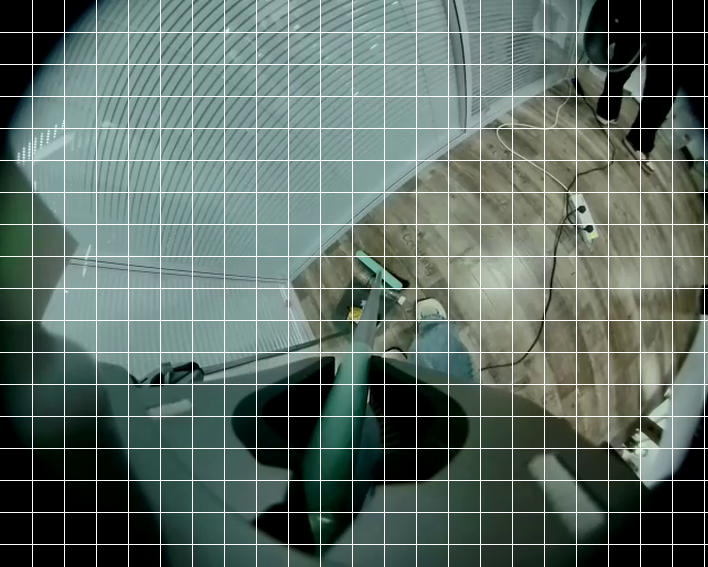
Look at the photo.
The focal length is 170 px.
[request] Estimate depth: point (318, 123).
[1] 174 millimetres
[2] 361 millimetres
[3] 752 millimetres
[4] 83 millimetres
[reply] 2
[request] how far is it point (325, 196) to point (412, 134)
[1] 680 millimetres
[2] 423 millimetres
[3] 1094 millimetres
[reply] 2
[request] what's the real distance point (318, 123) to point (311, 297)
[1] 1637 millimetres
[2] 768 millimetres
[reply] 2
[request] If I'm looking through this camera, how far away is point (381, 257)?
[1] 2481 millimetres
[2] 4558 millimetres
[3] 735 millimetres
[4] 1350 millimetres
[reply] 3
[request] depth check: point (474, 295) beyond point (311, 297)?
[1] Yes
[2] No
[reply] 2
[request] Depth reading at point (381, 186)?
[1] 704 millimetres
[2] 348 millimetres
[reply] 1
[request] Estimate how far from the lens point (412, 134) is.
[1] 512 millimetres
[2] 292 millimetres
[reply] 1
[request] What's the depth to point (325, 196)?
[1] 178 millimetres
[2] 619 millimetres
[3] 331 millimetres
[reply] 2
